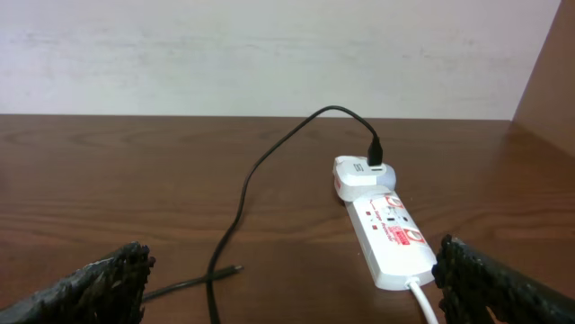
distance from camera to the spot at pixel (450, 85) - 0.61 m
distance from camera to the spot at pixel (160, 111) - 0.60 m
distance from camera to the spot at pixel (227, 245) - 0.31 m
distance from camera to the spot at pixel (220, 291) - 0.27 m
